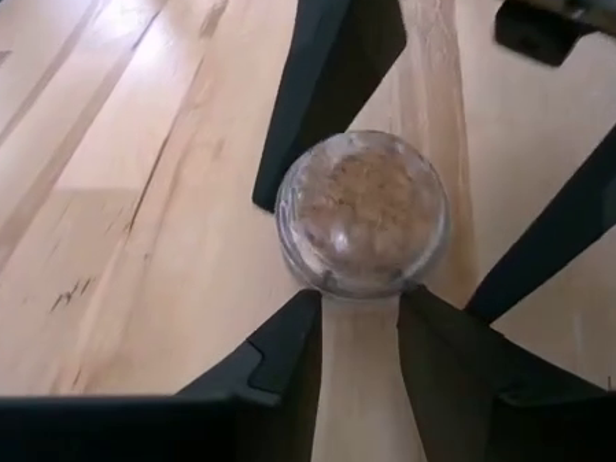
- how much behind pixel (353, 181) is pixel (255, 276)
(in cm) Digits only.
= 6.9
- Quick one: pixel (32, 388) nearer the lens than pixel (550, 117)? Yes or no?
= yes
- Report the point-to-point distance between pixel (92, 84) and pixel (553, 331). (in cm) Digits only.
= 25.0
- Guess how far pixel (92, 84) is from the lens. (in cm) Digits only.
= 24.6
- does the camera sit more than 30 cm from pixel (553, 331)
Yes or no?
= no
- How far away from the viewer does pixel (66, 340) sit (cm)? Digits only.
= 15.4
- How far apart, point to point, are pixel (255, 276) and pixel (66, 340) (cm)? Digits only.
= 6.8
